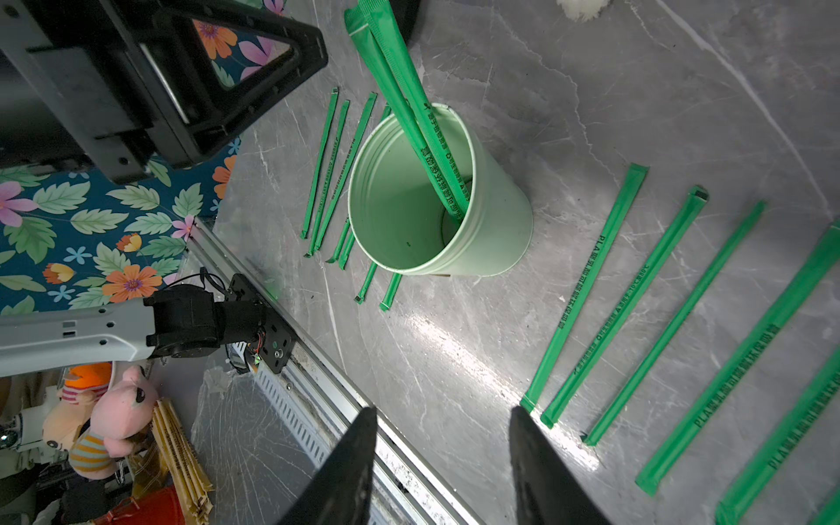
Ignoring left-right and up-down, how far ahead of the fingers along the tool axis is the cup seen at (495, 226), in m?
Around 0.135 m forward.
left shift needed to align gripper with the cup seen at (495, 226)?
No.
